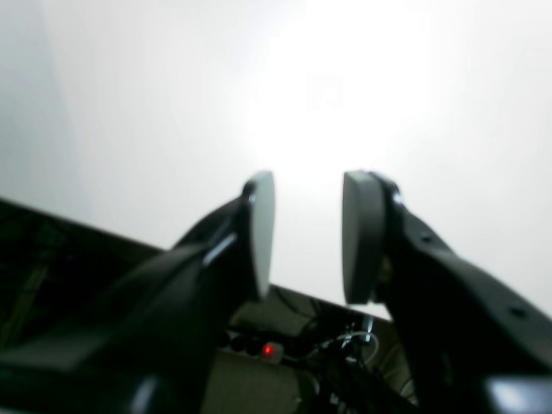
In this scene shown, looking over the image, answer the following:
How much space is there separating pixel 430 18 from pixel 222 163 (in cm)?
24.2

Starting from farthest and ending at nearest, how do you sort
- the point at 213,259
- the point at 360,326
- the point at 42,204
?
the point at 360,326
the point at 42,204
the point at 213,259

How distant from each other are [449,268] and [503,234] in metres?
0.214

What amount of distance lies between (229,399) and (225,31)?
90.2 centimetres

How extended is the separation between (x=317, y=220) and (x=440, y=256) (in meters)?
0.153

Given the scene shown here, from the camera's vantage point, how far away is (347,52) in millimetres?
265

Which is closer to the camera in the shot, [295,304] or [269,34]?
[269,34]

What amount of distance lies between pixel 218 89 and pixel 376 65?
0.447 feet

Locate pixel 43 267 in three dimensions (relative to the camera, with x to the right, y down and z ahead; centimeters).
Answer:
(-55.6, 14.7, 81.9)

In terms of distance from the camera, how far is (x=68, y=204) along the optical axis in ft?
0.711

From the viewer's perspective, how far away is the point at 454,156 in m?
0.243

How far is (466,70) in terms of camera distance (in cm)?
26.8

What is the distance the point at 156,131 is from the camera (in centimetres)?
23.4

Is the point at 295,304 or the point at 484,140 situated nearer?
the point at 484,140

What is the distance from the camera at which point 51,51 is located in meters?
0.247

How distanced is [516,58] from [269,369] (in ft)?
2.927

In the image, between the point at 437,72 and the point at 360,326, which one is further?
the point at 360,326

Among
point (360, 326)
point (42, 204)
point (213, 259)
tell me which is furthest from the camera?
point (360, 326)

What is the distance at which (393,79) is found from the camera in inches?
10.25

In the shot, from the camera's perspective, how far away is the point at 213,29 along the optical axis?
26.2 centimetres

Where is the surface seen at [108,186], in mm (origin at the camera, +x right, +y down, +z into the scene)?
(-110, -14, 221)

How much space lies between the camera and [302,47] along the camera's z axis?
0.263 metres

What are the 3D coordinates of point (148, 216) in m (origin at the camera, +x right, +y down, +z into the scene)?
(-0.083, 0.006, 0.217)
